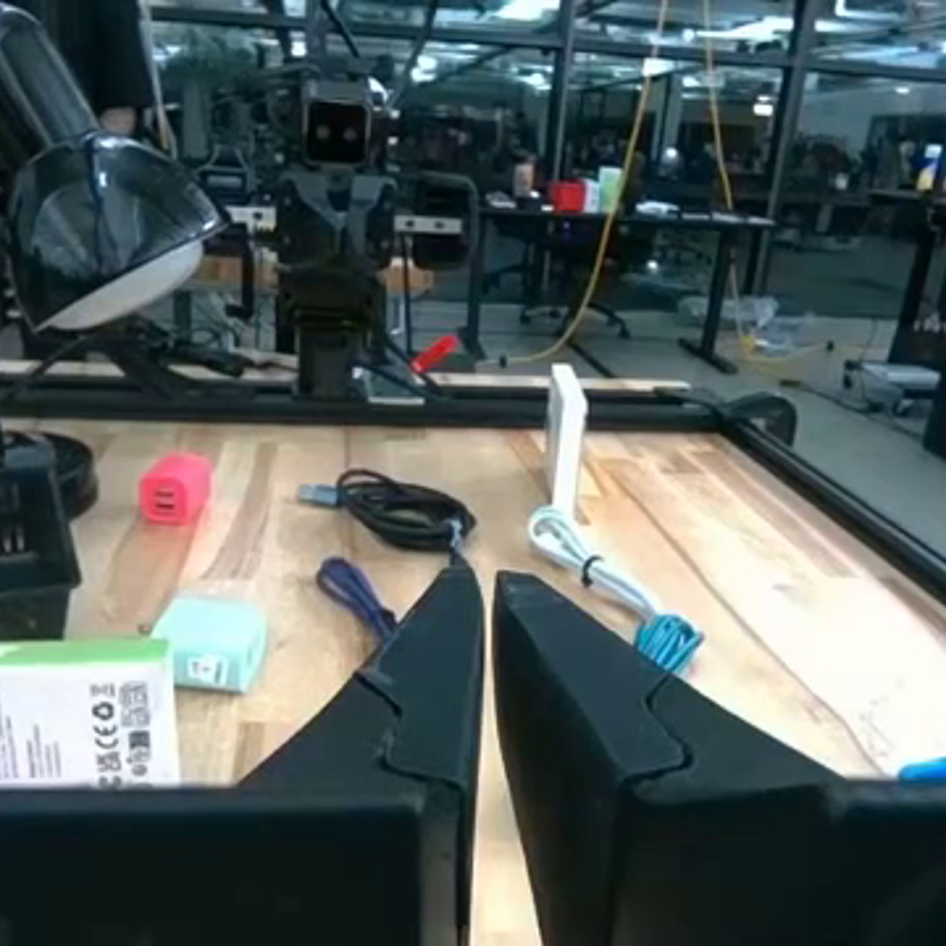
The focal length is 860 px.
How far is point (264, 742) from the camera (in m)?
0.357
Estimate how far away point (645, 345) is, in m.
4.756
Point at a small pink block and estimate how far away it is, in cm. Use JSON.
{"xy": [177, 476], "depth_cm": 53.3}
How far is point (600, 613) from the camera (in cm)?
46.9
